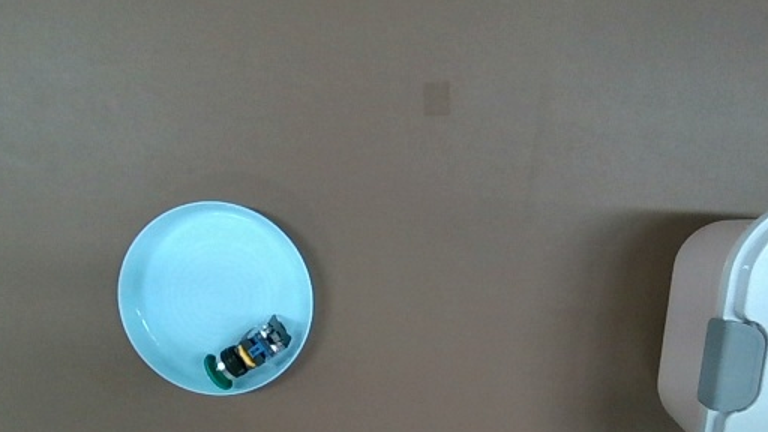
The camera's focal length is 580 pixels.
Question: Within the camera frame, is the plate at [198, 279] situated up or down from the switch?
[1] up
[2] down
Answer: [1]

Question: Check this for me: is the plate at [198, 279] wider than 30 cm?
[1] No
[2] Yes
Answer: [1]

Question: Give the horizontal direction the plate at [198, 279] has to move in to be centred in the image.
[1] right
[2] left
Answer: [1]

